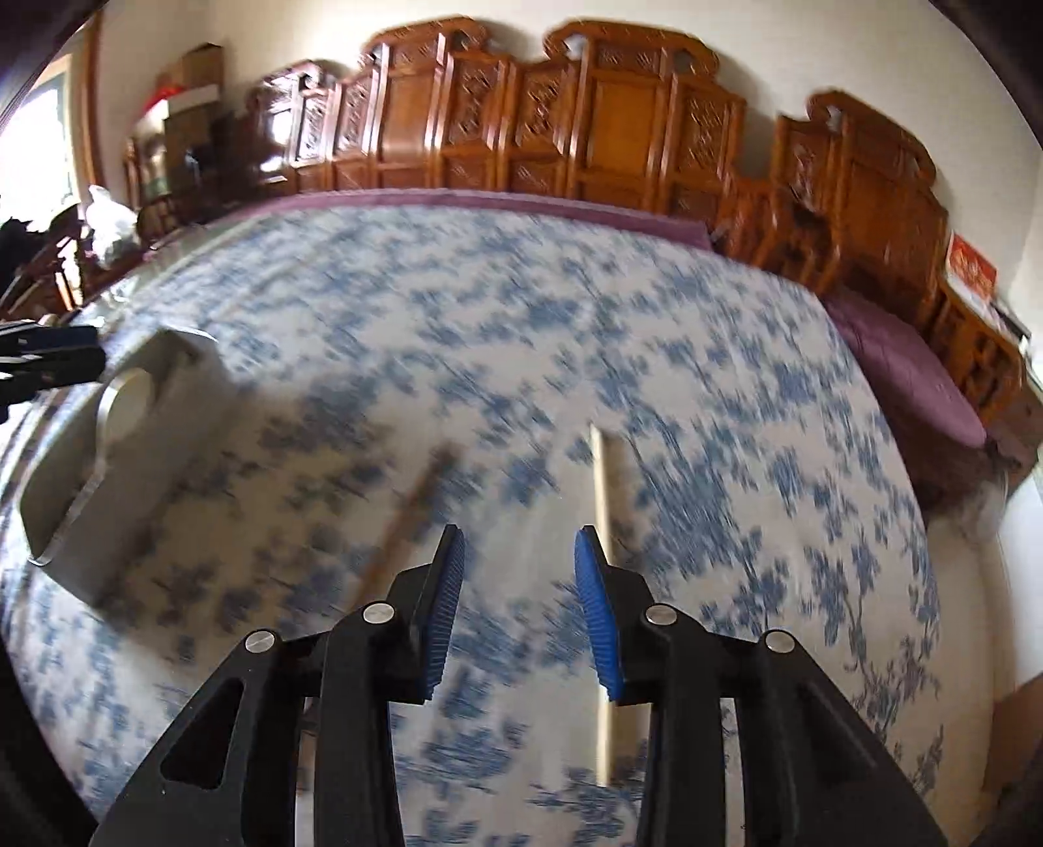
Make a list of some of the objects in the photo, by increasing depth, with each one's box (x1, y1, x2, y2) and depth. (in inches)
light wooden chopstick: [590, 424, 615, 786]; 4.9 in
purple seat cushion: [238, 189, 713, 252]; 34.3 in

